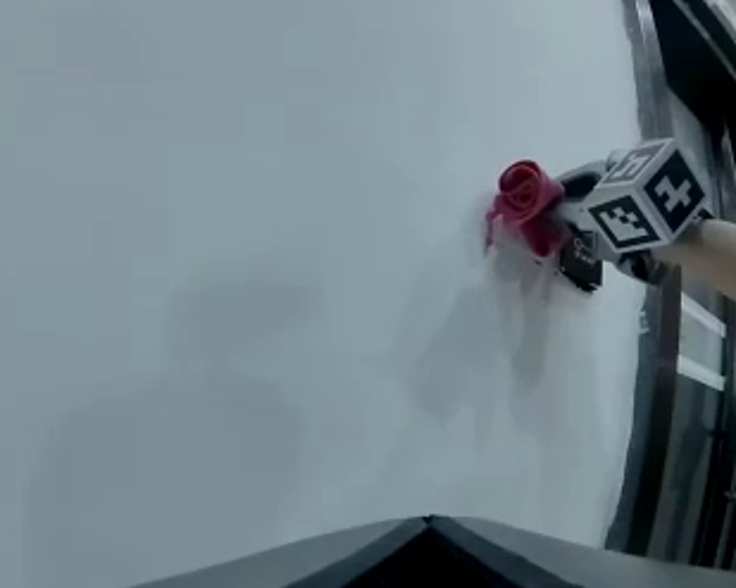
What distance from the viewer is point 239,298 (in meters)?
0.308

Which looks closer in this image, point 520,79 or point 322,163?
point 322,163

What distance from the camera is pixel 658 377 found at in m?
0.408

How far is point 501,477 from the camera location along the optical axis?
1.134 feet

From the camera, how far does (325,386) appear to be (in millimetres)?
314

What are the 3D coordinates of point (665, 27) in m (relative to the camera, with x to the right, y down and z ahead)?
(1.014, -1.016, 0.864)

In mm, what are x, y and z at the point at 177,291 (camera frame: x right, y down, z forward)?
(-160, -3, 294)

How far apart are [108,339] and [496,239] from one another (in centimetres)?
39.3

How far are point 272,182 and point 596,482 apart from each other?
1.748 feet

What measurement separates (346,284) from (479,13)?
0.472m

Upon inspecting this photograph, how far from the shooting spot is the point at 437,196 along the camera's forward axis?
38.1cm

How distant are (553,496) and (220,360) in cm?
40.1

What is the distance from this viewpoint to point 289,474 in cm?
29.2

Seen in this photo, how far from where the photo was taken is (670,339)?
0.427 metres

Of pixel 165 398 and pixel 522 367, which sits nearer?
pixel 165 398

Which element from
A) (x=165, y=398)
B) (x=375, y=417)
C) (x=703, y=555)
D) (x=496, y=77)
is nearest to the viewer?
(x=165, y=398)

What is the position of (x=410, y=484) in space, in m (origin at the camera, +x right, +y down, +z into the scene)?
(0.037, 0.184, 0.318)

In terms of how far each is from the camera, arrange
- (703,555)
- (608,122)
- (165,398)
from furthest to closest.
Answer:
(703,555), (608,122), (165,398)

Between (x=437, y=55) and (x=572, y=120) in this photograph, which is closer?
(x=437, y=55)

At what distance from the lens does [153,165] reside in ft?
0.993

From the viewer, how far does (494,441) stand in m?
0.350

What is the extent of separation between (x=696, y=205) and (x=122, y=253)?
0.474 metres

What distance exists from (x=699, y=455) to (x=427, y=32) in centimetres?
130.4
